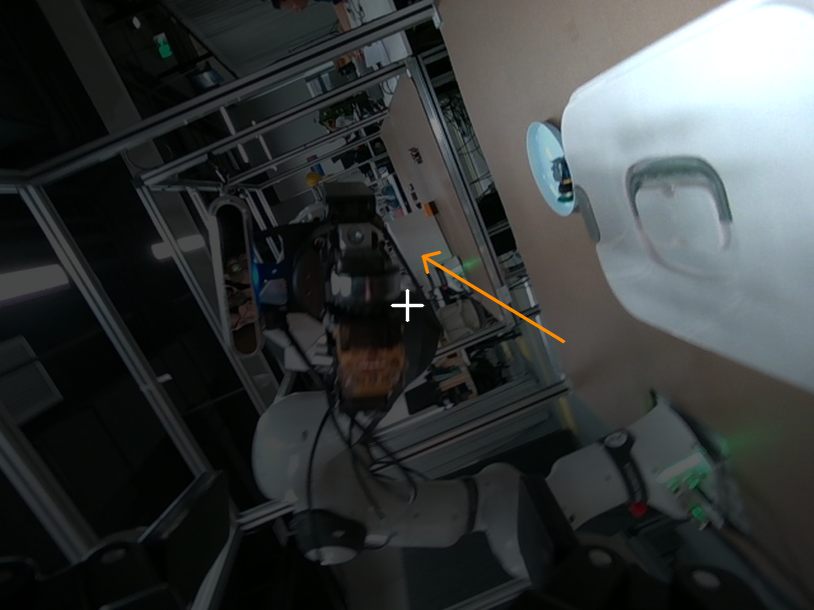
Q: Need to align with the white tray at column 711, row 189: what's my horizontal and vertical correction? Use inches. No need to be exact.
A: 8 to the right / 5 up
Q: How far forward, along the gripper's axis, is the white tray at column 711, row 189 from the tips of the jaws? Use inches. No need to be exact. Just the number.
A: 7
